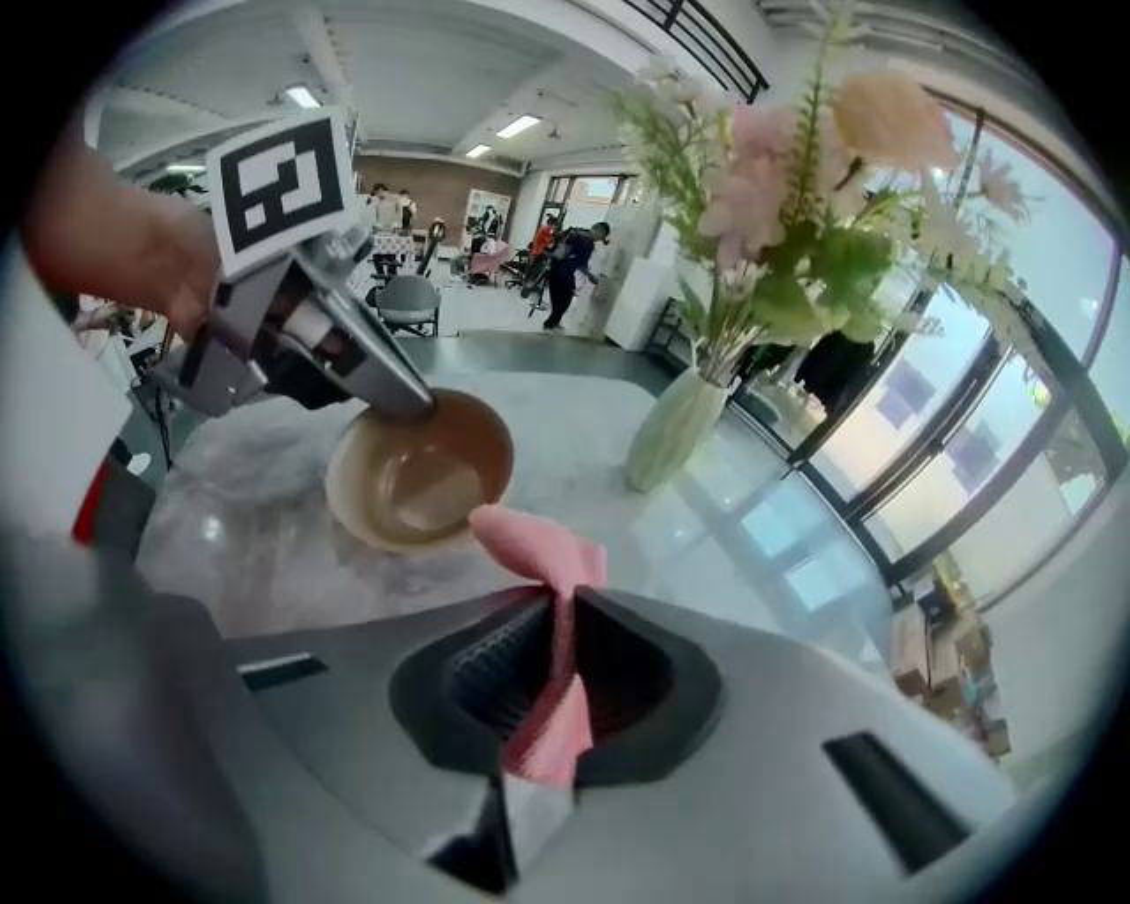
Prompt: Give me the width of the pale green vase at column 684, row 415, please.
[a] 18.2 centimeters [b] 9.2 centimeters [c] 4.7 centimeters [d] 2.4 centimeters
Response: c

